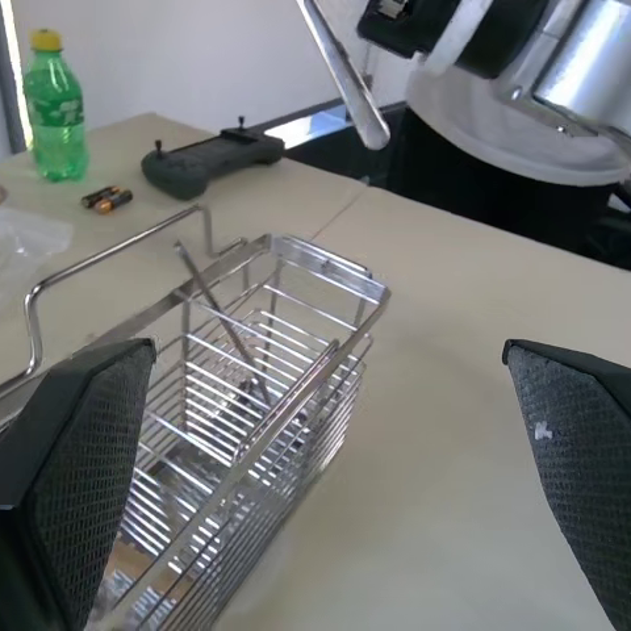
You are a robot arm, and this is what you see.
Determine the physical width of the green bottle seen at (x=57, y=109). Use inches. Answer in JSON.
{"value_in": 2.3}

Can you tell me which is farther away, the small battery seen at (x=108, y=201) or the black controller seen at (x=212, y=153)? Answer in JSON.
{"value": "black controller"}

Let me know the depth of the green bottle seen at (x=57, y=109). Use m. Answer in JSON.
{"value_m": 0.575}

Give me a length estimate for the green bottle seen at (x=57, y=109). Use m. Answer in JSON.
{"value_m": 0.160}

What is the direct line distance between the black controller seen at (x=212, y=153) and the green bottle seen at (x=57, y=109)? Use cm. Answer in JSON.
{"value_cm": 19.1}

